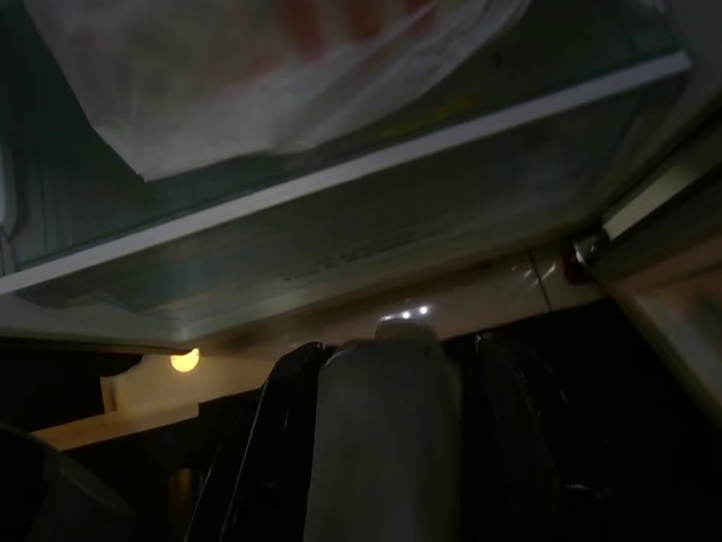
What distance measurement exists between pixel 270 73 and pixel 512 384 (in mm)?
180

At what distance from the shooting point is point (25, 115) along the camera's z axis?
0.927 ft

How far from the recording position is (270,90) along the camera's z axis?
212mm

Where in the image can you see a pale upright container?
(389, 440)

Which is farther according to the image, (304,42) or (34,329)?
(34,329)

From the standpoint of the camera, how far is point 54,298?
27.4 cm

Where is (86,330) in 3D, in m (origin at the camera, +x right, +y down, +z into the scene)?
(-0.192, 0.043, 0.316)

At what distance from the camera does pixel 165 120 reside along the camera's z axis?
0.710 feet

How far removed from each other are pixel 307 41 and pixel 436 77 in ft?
0.214

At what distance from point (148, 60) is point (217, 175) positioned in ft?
0.228

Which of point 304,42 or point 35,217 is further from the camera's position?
point 35,217

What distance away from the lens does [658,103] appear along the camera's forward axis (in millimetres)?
237

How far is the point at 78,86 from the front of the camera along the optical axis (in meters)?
0.202

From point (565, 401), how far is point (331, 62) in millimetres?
182

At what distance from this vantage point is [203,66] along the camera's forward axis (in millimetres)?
198

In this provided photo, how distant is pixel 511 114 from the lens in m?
0.228

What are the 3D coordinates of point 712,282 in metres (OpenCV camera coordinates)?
(0.218, 0.009, 0.281)
